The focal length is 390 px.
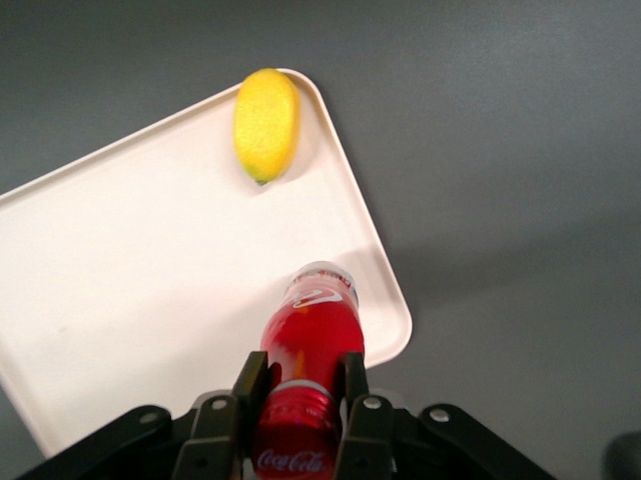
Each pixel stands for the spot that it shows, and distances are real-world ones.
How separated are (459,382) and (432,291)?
0.09m

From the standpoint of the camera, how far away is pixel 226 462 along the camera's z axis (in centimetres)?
8.4

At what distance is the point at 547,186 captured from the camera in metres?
0.32

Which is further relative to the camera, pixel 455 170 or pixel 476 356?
pixel 476 356

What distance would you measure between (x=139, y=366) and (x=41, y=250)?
136 mm

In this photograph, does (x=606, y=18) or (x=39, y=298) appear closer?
(x=606, y=18)

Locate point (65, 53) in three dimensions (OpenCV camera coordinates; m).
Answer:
(-0.212, -0.154, 0.313)

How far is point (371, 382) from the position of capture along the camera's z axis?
1.167ft

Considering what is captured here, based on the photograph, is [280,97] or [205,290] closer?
[280,97]

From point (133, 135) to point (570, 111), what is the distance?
361mm

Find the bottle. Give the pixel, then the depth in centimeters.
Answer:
(312,344), 14.5 centimeters

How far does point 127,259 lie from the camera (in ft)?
1.12

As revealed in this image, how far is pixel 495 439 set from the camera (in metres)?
0.09

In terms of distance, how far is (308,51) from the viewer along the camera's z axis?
0.31 metres

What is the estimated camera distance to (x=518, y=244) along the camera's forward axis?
0.33 meters

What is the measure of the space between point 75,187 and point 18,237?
71 mm

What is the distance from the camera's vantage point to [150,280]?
0.34m

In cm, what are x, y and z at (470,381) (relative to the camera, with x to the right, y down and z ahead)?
(13.4, 13.0, 35.4)
